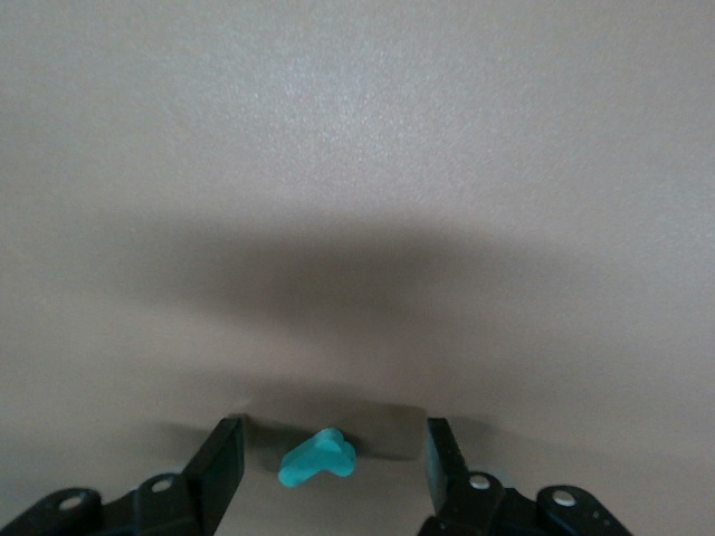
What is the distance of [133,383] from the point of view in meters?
0.150

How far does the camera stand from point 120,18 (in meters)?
0.129

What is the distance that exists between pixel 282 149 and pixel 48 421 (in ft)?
0.415

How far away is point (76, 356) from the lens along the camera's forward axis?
0.485 feet

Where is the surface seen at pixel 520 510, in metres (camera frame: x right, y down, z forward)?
(0.040, 0.059, 0.107)

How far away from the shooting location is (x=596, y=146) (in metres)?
0.139

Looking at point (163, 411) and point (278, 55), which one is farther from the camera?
point (163, 411)

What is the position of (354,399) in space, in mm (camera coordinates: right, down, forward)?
(-2, 45, 153)

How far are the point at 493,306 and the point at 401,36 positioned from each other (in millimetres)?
92

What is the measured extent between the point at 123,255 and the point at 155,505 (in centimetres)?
7.9

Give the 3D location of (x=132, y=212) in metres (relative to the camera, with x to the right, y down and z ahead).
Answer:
(-0.074, -0.020, 0.140)

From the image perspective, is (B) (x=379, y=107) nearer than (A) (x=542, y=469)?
Yes

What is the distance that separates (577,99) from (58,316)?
18.5 centimetres

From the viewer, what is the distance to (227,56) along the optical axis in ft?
0.432

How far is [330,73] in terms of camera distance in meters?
0.133

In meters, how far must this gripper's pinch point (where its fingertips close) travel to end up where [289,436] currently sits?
0.018

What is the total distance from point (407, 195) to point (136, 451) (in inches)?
5.18

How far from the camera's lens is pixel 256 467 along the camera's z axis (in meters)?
0.157

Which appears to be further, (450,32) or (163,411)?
(163,411)

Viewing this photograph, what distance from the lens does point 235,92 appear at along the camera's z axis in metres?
0.134

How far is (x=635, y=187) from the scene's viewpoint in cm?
14.1

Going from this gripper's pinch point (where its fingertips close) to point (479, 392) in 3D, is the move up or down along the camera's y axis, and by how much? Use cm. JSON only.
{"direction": "up", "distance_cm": 2.0}

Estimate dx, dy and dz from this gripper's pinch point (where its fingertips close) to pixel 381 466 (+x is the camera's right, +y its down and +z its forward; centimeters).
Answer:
(1.8, 0.9, -0.6)

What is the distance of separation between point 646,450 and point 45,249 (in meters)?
0.223

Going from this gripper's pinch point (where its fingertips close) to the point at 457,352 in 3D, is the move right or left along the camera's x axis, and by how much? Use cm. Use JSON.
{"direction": "right", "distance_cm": 4.4}
